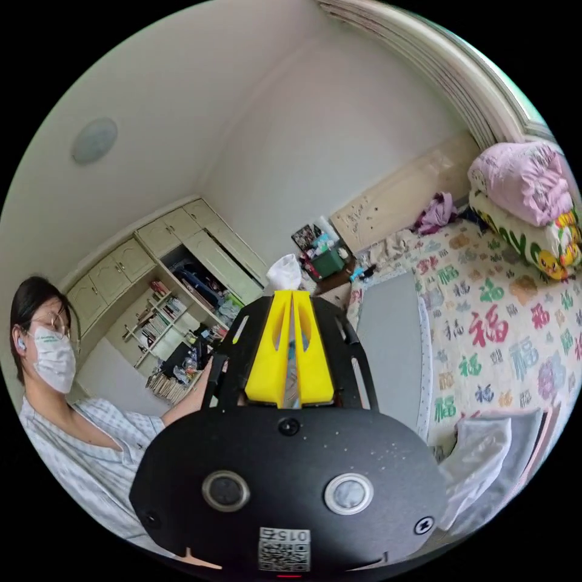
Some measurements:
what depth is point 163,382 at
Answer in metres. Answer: 1.812 m
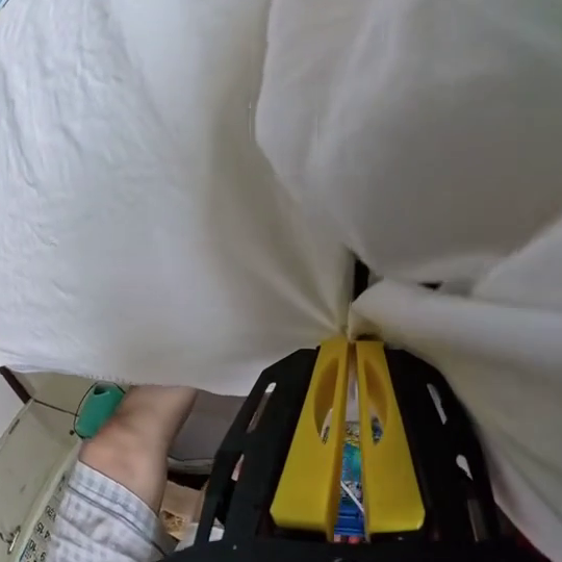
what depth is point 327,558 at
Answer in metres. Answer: 0.036 m
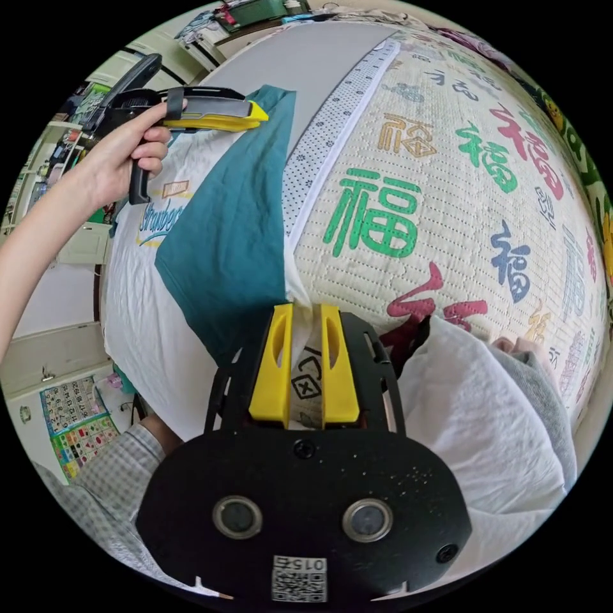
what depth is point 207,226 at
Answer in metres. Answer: 0.221 m
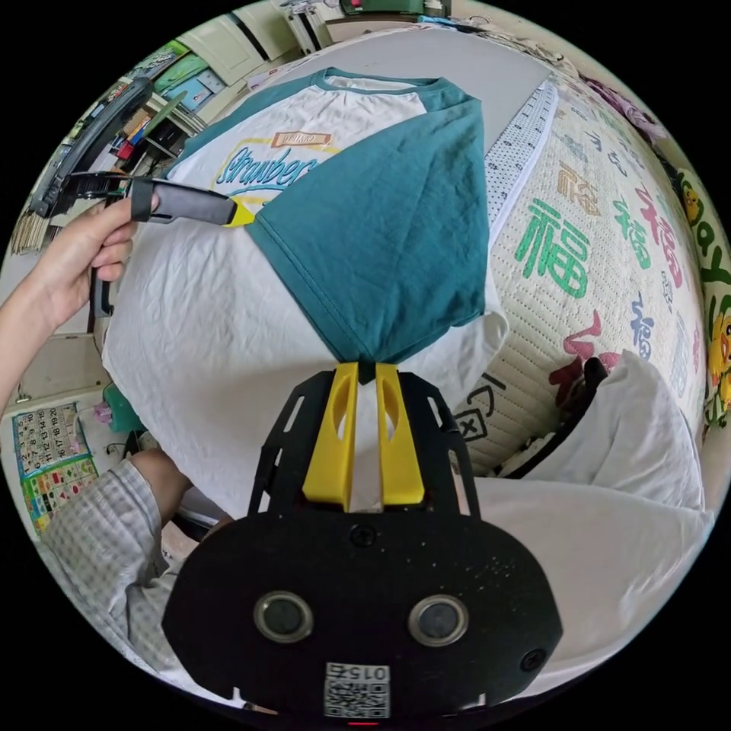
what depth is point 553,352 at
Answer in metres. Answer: 0.190 m
